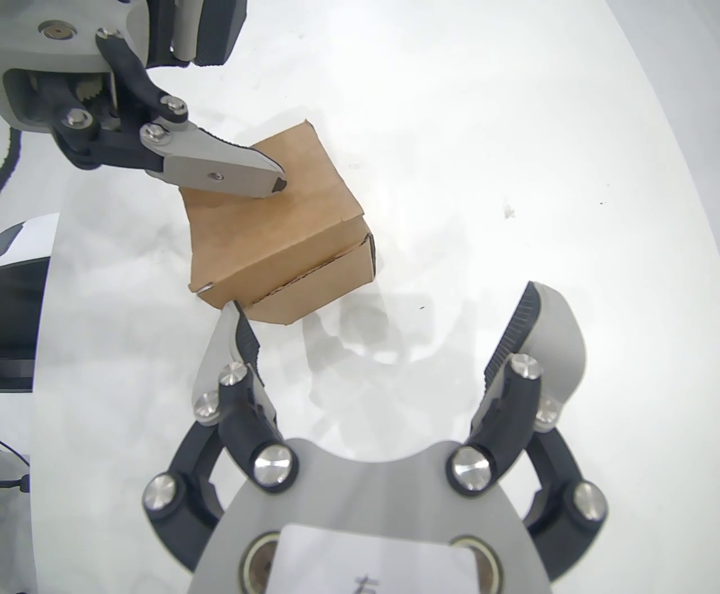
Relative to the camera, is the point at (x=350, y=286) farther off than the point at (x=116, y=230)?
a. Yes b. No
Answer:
b
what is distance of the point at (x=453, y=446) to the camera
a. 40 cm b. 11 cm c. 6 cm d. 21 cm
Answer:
c
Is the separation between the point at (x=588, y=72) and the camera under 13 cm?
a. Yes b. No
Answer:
b
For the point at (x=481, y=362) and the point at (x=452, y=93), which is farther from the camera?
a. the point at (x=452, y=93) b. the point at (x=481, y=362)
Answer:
a
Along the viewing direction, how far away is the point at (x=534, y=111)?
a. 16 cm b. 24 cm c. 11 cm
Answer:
b
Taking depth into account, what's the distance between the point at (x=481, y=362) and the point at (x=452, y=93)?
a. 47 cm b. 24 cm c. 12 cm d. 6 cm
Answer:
b
